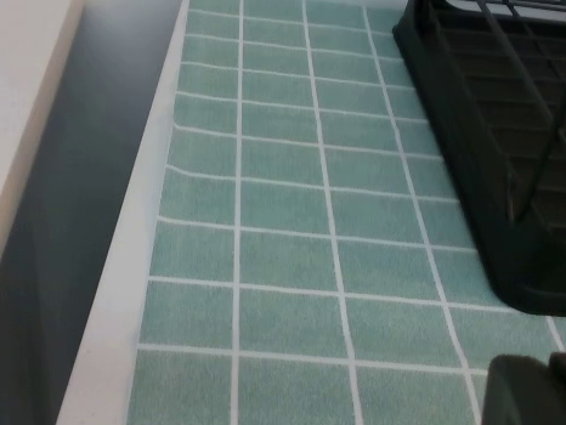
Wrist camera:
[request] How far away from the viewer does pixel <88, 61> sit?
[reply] 647mm
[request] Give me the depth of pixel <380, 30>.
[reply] 586mm
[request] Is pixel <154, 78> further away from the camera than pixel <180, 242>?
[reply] yes
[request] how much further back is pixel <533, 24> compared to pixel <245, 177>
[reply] 182mm
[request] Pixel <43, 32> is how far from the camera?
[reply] 509mm
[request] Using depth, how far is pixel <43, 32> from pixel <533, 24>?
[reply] 371mm
